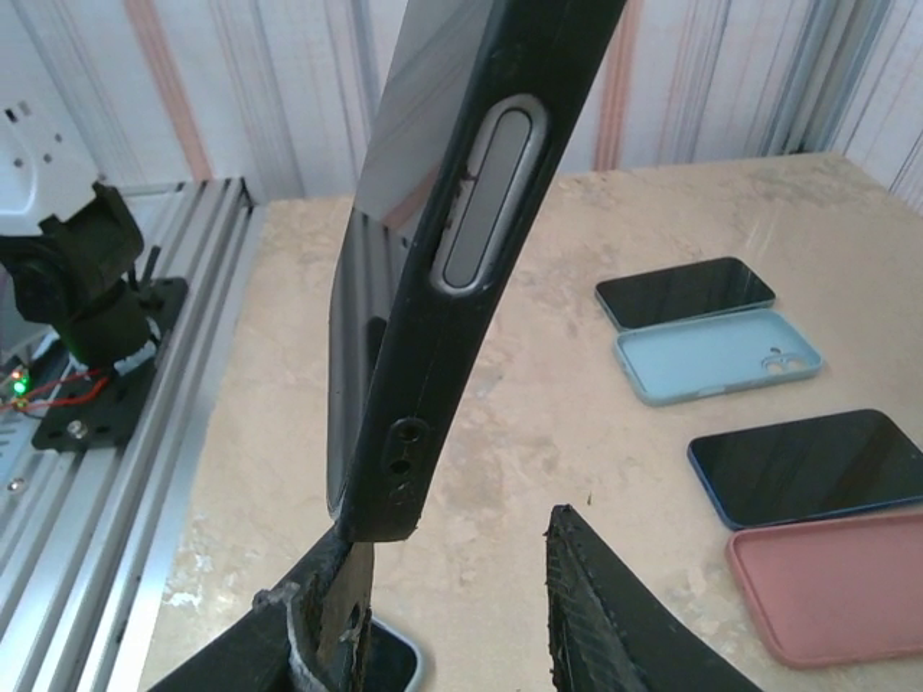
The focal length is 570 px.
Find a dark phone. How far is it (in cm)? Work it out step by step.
Position in the image: (685, 291)
Edges: (602, 307), (760, 279)
Apparent span = √((760 − 602)² + (307 − 279)²) = 160 px
Actual span ≈ 15.0 cm
Distance from the camera = focal length × actual span ÷ apparent span = 570 × 15.0 ÷ 160 = 53.4 cm
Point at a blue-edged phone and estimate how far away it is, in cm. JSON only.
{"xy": [808, 467], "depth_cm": 37.3}
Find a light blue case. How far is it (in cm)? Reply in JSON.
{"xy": [717, 358], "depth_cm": 45.2}
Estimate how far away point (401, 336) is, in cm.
6.3
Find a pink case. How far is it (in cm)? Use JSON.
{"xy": [828, 583], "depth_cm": 32.3}
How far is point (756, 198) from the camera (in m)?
0.633
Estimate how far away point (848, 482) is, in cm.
36.4
